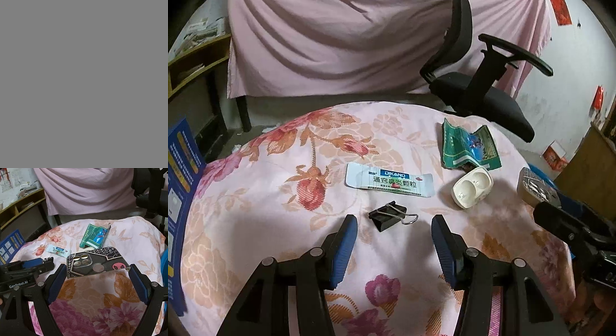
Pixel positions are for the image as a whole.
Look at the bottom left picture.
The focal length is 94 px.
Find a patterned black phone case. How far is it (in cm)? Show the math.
Location: (97, 261)
Opposite edges: (66, 265), (123, 258)
Span in pixels = sqrt((123 - 66)^2 + (265 - 258)^2) = 57 px
Real span: about 7.2 cm
Distance = focal length * real span / span in pixels = 94 * 7.2 / 57 = 11.9 cm
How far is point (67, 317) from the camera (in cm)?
9.1
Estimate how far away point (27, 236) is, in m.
1.102
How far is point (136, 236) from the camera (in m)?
0.182
